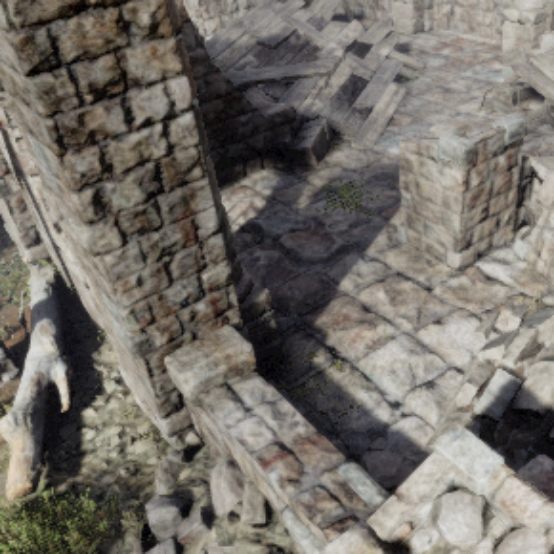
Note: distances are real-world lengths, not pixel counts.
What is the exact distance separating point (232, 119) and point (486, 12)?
10.6m

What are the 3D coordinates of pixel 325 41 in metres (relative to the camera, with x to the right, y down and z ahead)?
(1.39, -6.23, 16.87)

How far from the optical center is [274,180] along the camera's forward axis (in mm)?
13091

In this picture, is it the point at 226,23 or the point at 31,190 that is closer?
the point at 31,190

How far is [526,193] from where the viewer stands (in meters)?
9.82

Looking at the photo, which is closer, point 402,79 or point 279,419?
point 279,419

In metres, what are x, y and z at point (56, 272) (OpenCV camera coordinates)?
(-3.86, -0.03, 11.29)

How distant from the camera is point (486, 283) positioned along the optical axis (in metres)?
9.12

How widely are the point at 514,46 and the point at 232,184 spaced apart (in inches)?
379

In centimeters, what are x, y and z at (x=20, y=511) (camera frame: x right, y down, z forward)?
(-275, 255, 669)

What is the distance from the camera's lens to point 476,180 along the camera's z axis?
8.71 meters

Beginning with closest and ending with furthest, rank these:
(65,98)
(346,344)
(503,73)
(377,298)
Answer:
(65,98)
(346,344)
(377,298)
(503,73)

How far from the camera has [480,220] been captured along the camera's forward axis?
9168 millimetres

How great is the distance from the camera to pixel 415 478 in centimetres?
428

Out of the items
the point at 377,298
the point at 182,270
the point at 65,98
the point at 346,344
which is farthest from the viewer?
the point at 377,298

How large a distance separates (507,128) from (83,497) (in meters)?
7.31

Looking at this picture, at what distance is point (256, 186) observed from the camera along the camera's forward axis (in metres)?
13.0

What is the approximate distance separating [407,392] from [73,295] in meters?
6.48

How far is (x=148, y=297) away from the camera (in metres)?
6.54

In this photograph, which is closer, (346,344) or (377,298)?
(346,344)

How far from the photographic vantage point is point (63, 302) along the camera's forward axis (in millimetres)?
11559

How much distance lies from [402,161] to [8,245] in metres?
9.37

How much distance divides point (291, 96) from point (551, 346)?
30.8 ft
